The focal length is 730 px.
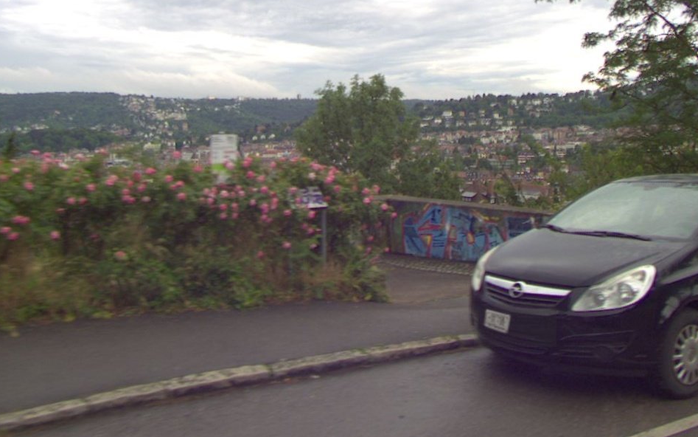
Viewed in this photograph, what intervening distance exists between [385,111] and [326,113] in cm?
239

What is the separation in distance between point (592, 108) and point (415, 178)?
8.09 m

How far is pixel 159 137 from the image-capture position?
23.3 feet

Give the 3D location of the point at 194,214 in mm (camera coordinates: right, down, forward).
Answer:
(-1402, -38, 6603)

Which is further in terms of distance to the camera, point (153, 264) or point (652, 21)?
point (652, 21)

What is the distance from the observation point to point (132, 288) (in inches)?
257

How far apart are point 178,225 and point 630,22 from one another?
14.5 m

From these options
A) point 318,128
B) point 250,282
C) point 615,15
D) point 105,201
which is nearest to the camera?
point 105,201

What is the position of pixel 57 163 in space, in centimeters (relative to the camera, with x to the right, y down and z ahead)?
(-274, -50, 672)

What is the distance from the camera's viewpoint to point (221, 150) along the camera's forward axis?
7508 mm

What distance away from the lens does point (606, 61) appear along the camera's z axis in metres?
17.9

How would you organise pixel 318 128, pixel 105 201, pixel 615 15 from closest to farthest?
pixel 105 201 < pixel 615 15 < pixel 318 128

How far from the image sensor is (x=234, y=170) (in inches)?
296

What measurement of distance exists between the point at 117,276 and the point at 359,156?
18623mm

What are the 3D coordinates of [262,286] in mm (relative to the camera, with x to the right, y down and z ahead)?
(-872, 658, 7369)

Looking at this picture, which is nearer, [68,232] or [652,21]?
[68,232]

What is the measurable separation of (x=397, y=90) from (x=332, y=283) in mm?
20229

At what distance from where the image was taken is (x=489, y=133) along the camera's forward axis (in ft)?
55.5

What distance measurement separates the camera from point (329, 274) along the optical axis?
26.7ft

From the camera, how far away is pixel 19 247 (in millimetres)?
6248

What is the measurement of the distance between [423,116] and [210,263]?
70.0ft

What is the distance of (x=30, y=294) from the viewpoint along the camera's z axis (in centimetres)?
604

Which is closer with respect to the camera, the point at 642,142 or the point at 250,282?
the point at 250,282
